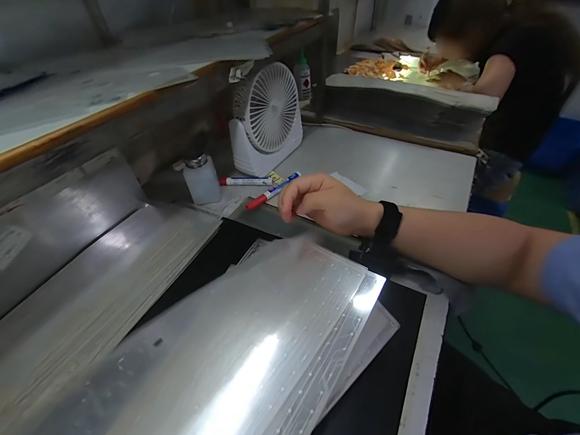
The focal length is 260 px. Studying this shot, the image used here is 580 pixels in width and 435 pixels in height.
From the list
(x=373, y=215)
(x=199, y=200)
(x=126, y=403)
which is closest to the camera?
(x=126, y=403)

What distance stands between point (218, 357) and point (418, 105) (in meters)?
0.686

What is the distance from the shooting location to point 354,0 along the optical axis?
113.9 centimetres

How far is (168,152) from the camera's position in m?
0.650

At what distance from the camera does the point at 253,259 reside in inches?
14.68

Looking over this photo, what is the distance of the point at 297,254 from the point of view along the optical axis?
0.377 m

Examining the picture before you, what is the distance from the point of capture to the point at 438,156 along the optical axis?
610 millimetres

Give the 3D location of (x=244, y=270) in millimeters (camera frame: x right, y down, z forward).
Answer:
(-61, 72, 354)

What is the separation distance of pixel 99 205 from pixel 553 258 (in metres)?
0.632

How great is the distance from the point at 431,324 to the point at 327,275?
5.81 inches

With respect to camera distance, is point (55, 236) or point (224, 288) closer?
point (224, 288)

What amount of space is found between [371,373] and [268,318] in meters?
0.151

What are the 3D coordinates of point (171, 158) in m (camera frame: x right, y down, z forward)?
(-0.297, -0.147, 0.656)

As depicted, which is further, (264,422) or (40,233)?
(40,233)

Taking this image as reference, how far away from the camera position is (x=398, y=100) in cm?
67.0

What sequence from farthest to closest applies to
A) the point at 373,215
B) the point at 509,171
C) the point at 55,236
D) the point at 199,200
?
the point at 509,171, the point at 199,200, the point at 55,236, the point at 373,215

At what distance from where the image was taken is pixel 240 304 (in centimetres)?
32.1

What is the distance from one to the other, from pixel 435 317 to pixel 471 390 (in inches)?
11.31

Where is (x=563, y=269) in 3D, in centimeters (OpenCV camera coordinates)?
(29.8, 5.7, 28.5)

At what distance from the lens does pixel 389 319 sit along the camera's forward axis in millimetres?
339

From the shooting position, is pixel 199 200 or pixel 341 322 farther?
pixel 199 200

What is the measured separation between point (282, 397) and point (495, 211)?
1.243m

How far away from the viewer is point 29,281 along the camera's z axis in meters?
0.377
